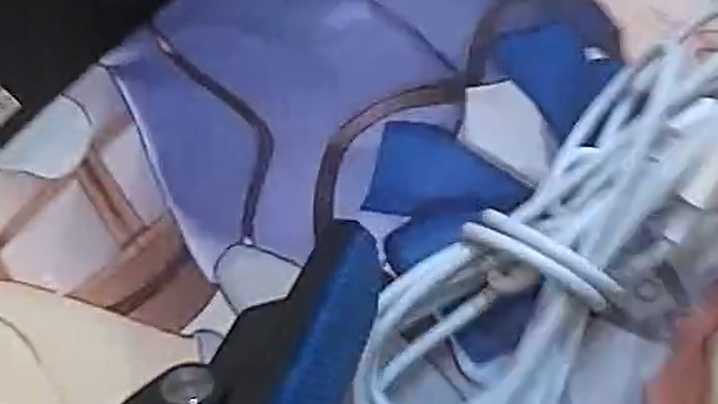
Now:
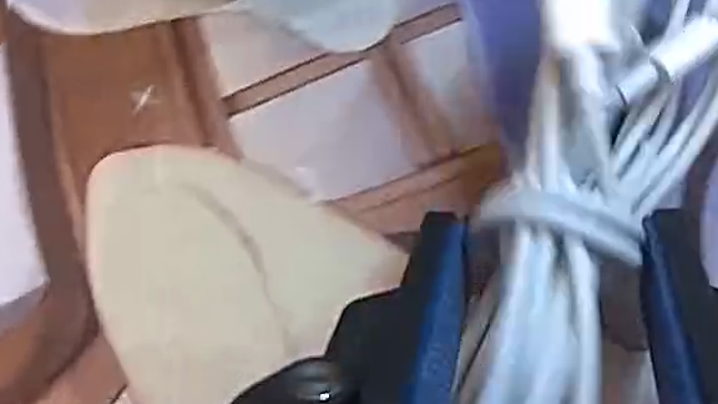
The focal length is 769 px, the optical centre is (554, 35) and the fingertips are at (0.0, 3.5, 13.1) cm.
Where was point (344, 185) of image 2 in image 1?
[77, 278]
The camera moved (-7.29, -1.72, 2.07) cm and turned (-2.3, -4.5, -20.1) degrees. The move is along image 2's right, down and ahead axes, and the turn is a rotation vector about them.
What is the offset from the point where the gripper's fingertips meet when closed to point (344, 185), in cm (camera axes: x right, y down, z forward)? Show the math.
In image 1: (77, 278)
Lens distortion: too large to triangulate
Depth: about 13.8 cm
Right of the camera: about -3.9 cm
Down from the camera: about 2.8 cm
Offset = (right, down, depth) - fingertips = (-3.9, 2.8, 13.8) - (0.0, 3.5, 13.1) = (-3.9, -0.7, 0.7) cm
Would the fingertips close on that exact spot? maybe
